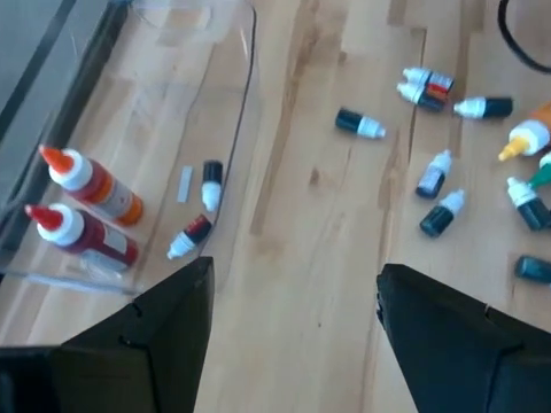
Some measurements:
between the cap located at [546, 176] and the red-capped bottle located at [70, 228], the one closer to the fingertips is the red-capped bottle.
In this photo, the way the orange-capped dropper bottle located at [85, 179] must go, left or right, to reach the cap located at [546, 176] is right.
